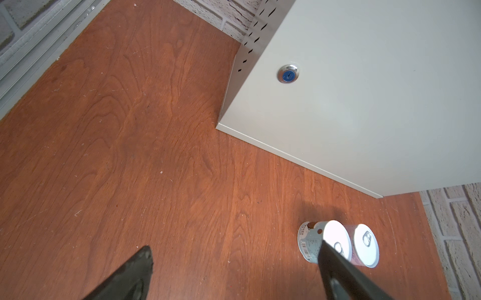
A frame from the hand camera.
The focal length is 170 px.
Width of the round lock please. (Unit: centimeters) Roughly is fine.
3 cm.
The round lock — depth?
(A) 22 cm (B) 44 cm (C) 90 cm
A
